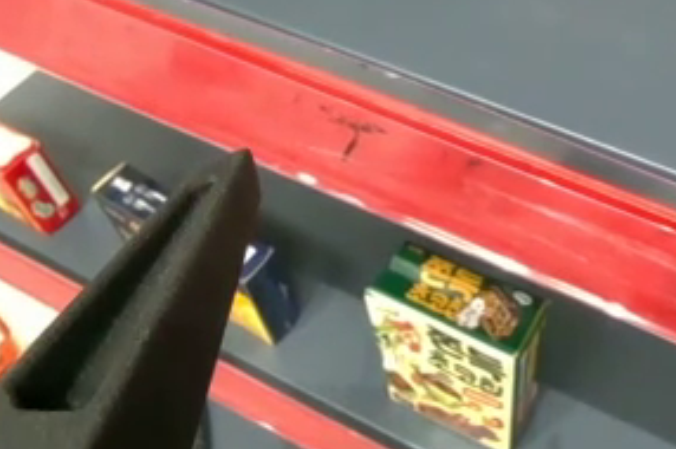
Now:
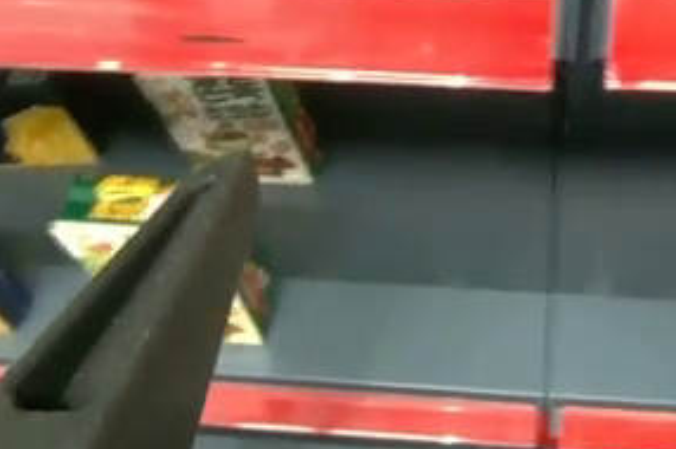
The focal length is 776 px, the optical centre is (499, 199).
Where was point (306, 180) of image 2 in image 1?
hidden
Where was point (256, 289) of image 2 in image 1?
[524, 402]
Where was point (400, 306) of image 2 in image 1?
out of view
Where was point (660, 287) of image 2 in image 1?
out of view
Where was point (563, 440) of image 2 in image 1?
out of view
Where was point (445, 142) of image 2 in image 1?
out of view
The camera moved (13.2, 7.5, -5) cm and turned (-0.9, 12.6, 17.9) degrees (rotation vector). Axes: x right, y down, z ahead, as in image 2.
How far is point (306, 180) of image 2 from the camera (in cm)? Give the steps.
Same point in image 1: hidden, so can't triangulate
Estimated depth: about 72.1 cm
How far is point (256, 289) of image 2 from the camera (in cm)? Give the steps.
Same point in image 1: (524, 402)
Lens distortion: small
Corrected for the turn = (524, 402) rotated by (0.9, -12.6, -17.9) degrees = (415, 400)
Disparity in x = 415 - 256 = 159 px
Pixels from centre = 415 - 499 = -84 px
Depth = (focal length * move right - pixels from centre * move ahead) / disparity = (776 * 13.2 - (-84) * (-5)) / 159 = (10243.2 - 420) / 159 = 9823.2 / 159 = 61.8 cm
